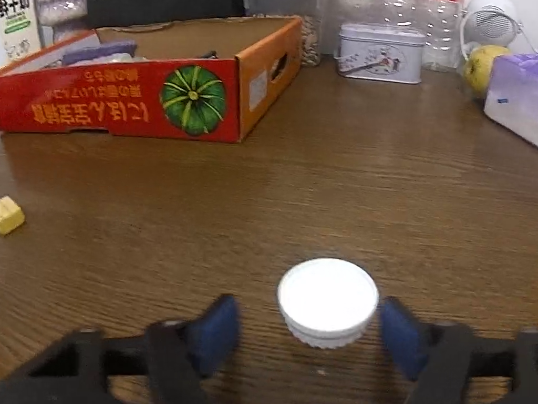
[request] I'd like to know the width of the white bottle cap. Measure in millimetres. Digits only.
[reply] 41
[request] nearer the camera? the brown table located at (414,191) or the tin
[reply] brown table
[request] For this image, determine the depth of the apple. Measure in millimetres. Digits only.
[reply] 388
